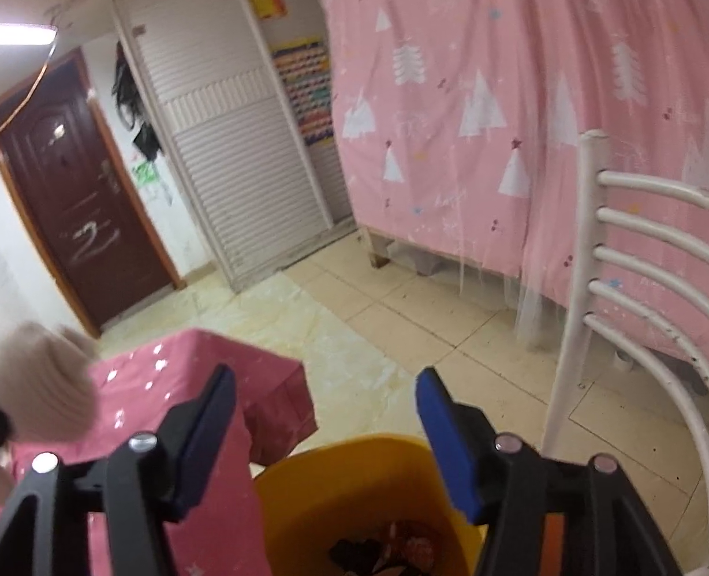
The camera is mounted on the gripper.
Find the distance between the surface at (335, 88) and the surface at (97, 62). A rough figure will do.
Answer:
6 ft
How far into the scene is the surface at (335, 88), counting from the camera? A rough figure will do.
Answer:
5 ft
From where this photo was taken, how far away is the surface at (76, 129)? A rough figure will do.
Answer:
6 ft
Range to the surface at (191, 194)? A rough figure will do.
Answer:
6 ft
